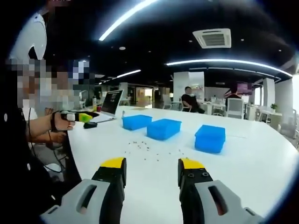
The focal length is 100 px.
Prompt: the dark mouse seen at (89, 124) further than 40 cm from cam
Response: yes

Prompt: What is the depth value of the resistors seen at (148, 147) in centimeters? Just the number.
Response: 35

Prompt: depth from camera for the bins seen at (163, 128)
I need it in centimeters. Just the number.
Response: 40

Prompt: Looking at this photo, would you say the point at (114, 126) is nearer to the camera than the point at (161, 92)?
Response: yes

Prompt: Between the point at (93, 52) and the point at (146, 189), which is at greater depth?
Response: point at (93, 52)

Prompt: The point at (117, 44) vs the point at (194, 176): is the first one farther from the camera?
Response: yes

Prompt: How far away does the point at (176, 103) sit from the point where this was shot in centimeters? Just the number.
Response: 369

